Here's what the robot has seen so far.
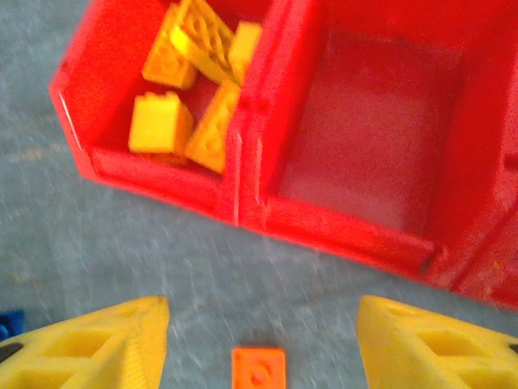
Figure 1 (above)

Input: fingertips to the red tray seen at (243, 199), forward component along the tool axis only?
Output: 0.090 m
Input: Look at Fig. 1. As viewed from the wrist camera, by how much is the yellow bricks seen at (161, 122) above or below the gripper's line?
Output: up: 0.021 m
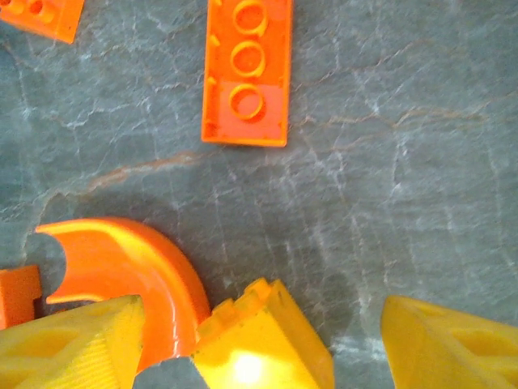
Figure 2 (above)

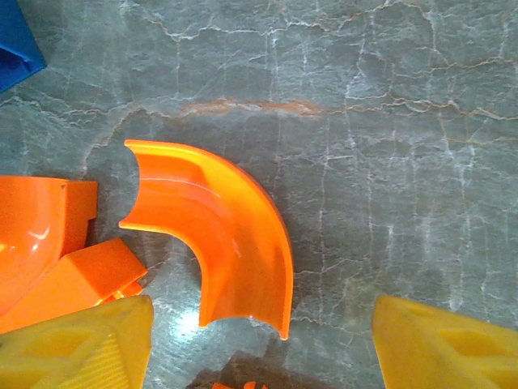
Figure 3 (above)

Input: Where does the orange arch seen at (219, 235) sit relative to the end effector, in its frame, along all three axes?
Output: left: 0.016 m, then up: 0.008 m, then forward: 0.029 m
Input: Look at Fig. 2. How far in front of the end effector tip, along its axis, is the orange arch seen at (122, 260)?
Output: 0.037 m
